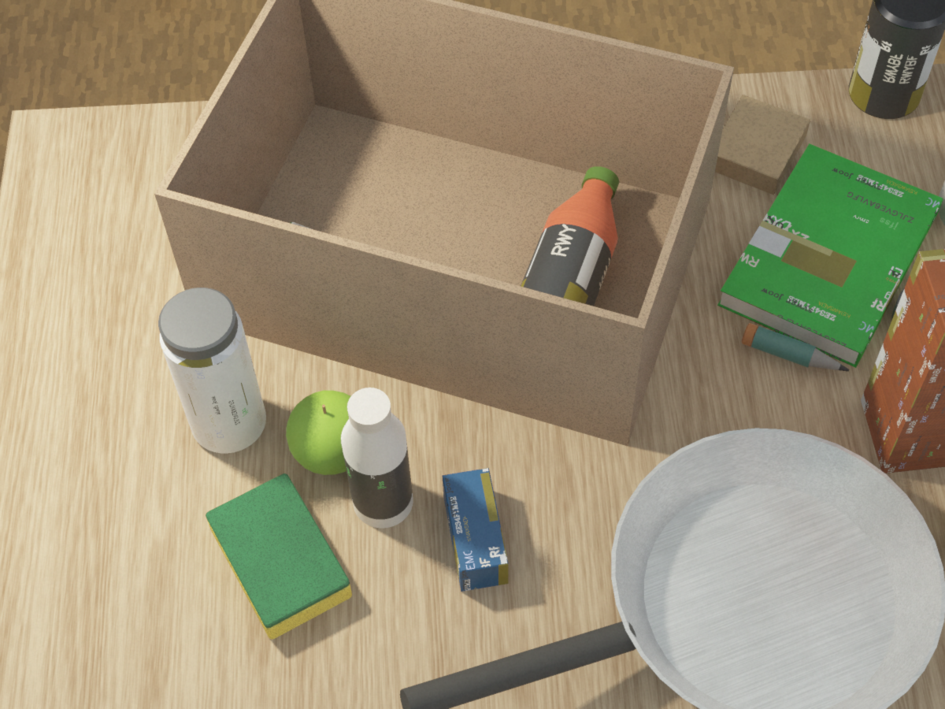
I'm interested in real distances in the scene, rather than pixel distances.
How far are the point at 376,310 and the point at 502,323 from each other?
108 millimetres

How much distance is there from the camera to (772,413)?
3.959ft

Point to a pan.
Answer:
(755,584)

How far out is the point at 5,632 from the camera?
1.118 m

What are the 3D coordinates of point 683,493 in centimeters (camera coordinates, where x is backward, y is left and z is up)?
(-115.2, -16.2, -10.7)

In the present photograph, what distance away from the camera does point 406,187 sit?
1.334m

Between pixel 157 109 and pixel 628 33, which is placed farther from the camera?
pixel 628 33

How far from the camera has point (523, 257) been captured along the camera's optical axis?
1.291 meters

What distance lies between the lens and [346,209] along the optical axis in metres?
1.322

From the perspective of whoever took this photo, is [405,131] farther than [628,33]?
No

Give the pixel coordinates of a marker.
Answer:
(788, 348)

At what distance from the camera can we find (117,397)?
48.26 inches

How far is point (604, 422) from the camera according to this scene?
1.174 m

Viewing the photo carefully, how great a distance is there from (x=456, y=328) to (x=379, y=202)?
235mm

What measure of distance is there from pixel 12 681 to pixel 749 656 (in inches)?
21.22

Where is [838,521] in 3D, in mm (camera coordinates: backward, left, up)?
(-1149, -281, -128)

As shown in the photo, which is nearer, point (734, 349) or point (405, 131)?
point (734, 349)

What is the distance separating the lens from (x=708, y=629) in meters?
1.104

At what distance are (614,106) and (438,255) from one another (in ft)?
0.644
